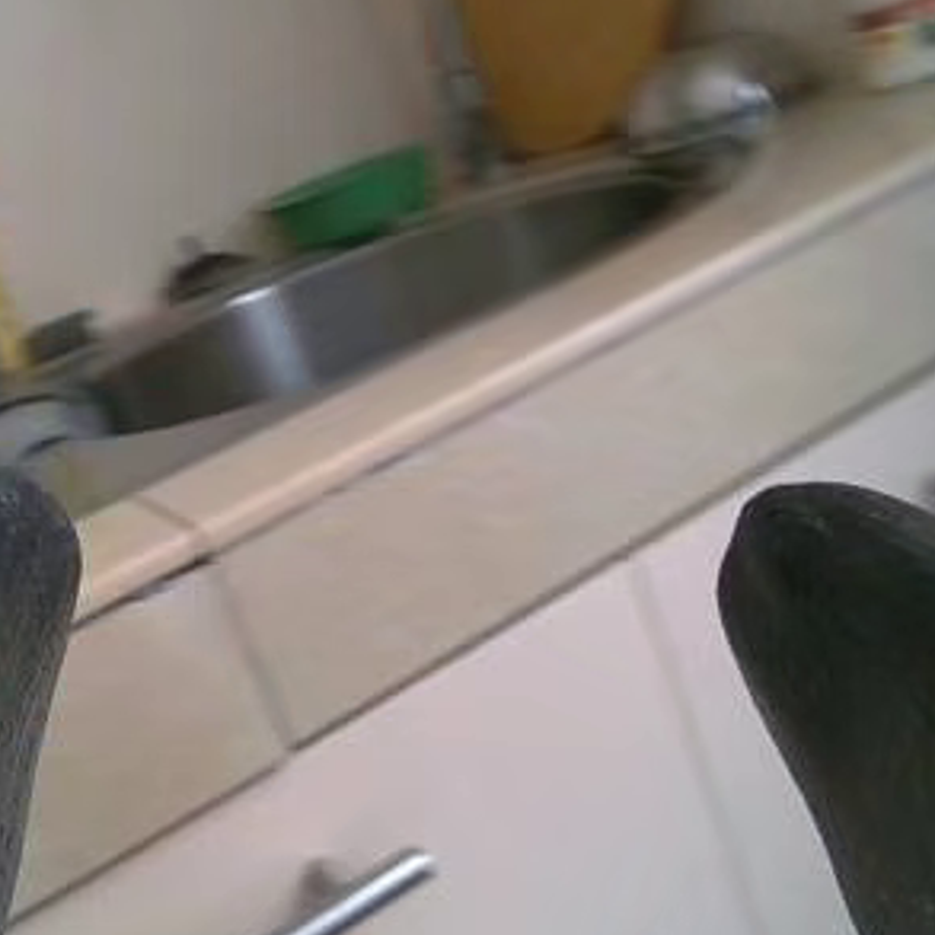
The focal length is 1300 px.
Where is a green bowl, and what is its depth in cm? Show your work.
Position in the image: (339, 212)
Edges: (285, 233), (433, 173)
Size in pixels = sqrt((433 - 285)^2 + (233 - 173)^2) = 160 px
Real size: about 11.8 cm
Depth = focal length * real size / size in pixels = 1300 * 11.8 / 160 = 95.9 cm
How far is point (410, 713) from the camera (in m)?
0.439
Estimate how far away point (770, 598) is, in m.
0.098
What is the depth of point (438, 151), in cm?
103.3
